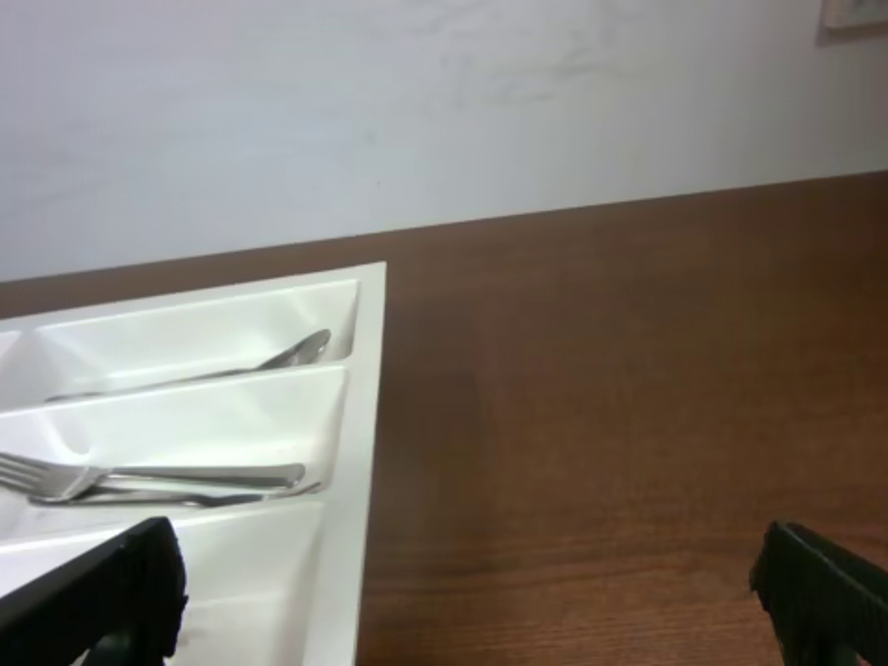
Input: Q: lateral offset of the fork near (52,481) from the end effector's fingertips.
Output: 25.2 centimetres to the left.
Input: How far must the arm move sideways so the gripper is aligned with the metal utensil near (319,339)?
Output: 11.1 centimetres to the left.
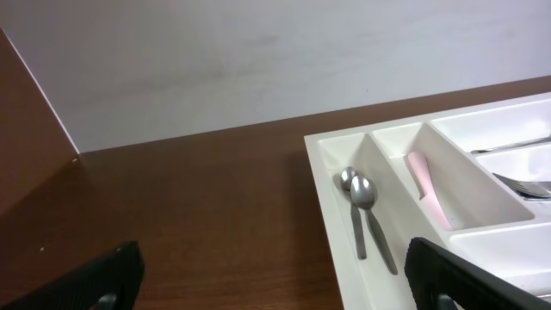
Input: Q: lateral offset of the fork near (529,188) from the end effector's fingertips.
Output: 28.3 centimetres to the right.
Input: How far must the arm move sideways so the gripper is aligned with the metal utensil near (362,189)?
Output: 10.5 centimetres to the right.
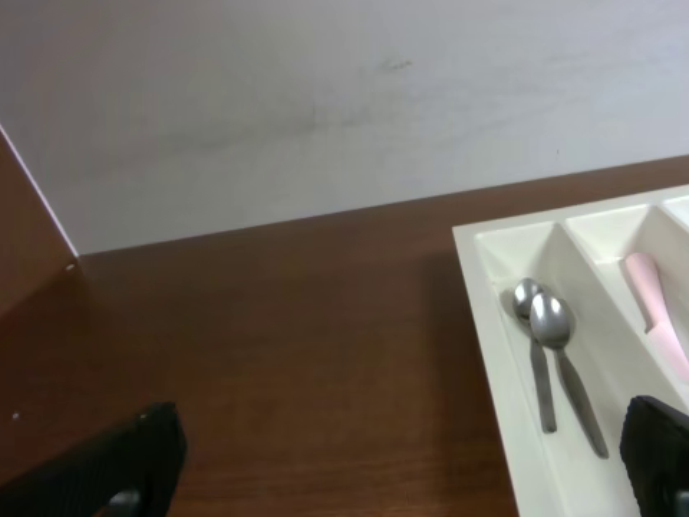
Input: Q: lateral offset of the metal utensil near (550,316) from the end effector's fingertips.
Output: 10.5 centimetres to the right.
